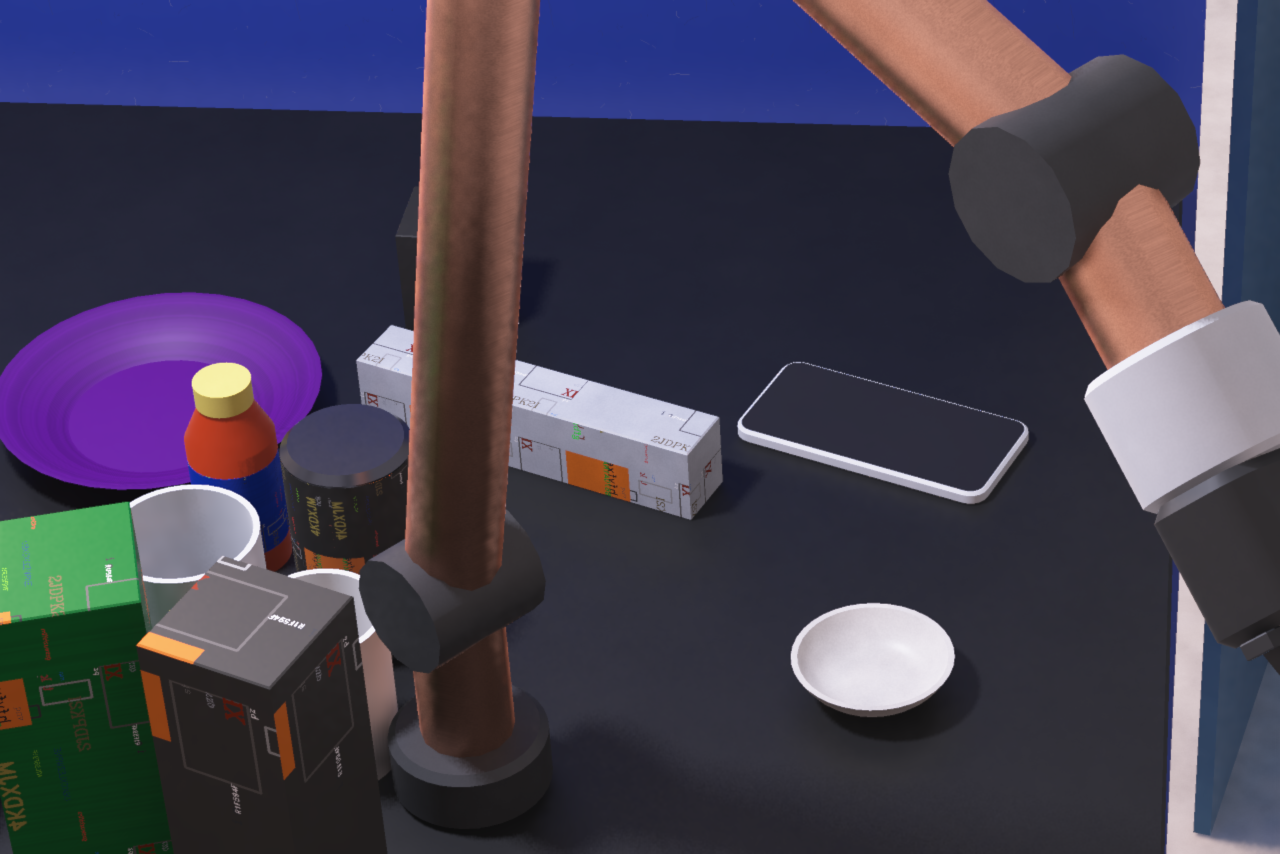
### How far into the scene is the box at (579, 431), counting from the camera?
Approximately 6.2 ft

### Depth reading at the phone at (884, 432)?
Approximately 6.4 ft

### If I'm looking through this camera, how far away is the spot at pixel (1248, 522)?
Approximately 3.9 ft

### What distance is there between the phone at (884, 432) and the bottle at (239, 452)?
Approximately 1.2 ft

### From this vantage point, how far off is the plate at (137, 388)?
Approximately 6.6 ft

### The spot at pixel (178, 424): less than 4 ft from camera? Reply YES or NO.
NO

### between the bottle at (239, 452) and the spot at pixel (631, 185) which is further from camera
The spot at pixel (631, 185)

